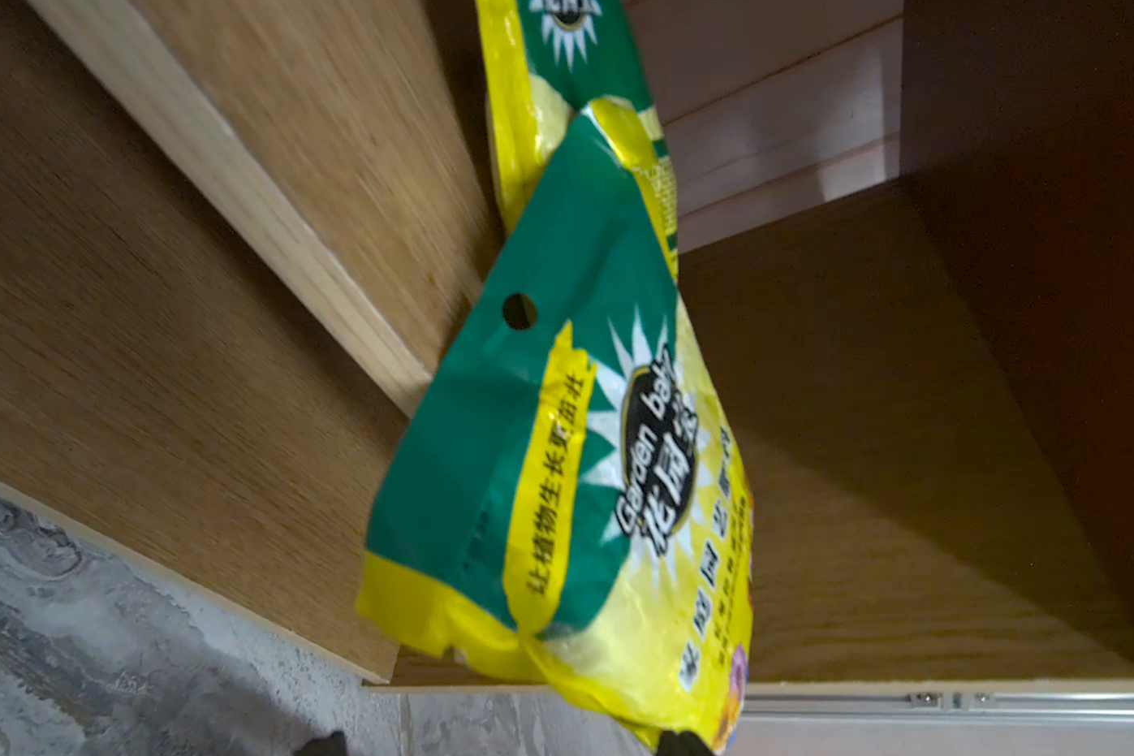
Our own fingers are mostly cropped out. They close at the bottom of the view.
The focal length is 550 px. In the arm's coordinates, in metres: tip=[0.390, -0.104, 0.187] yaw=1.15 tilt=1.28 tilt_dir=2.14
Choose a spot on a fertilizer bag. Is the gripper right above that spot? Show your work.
Fertilizer bag: pixel (579, 467)
Spot straight below the gripper: (11, 745)
Error right in the picture ≈ -0.002 m
Error up in the picture ≈ 0.045 m
Picture right, in the arm's axes = (cos(yaw), sin(yaw)) = (cos(1.15), sin(1.15)) = (0.408, 0.913)
Picture up, in the arm's axes = (-sin(yaw), cos(yaw)) = (-0.913, 0.408)
Move = error right × picture right + error up × picture up = -0.002 × (0.408, 0.913) + 0.045 × (-0.913, 0.408) = (-0.042, 0.017) m
Goal = tip + move = (0.390, -0.104) + (-0.042, 0.017) = (0.348, -0.087) m
Distance to move = √((-0.042)² + 0.017²) = 0.045 m
Lined up (within 0.02 m)? 0.045 ≥ 0.02, so no
